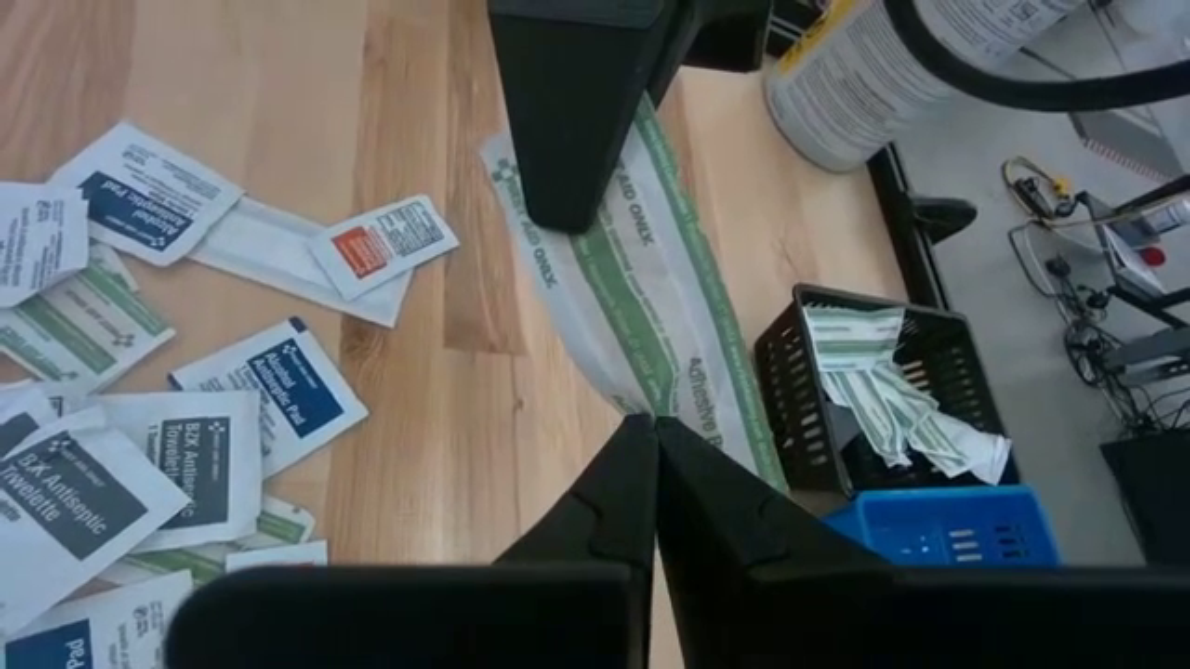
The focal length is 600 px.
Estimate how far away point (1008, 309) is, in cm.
241.7
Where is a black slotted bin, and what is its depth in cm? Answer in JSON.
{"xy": [936, 359], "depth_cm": 39.4}
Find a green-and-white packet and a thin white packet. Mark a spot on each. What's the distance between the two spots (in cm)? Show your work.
Green-and-white packet: at (629, 281), depth: about 11.3 cm
Thin white packet: at (279, 363), depth: about 23.4 cm
Offset in the image plane: about 13.1 cm
Depth offset = 23.4 - 11.3 = 12.1 cm
Straight-line distance = sqrt(offset in the image plane^2 + depth offset^2) = sqrt(13.1^2 + 12.1^2) = 17.8 cm
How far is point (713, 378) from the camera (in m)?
0.113
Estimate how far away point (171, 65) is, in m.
0.259
